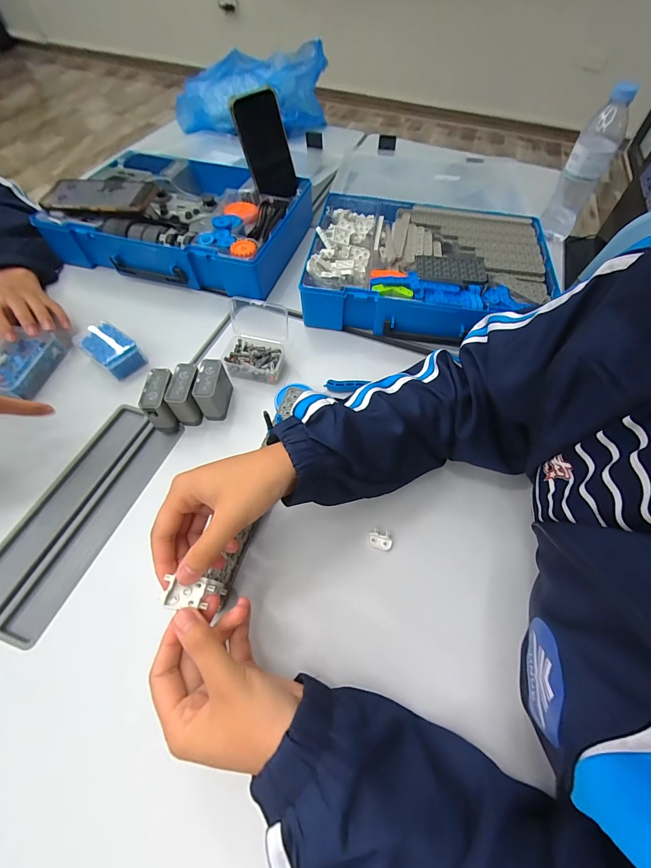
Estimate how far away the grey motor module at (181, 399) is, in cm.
40.2
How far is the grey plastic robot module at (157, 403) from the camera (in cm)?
39.7
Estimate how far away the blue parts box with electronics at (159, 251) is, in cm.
57.3
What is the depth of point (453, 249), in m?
0.497
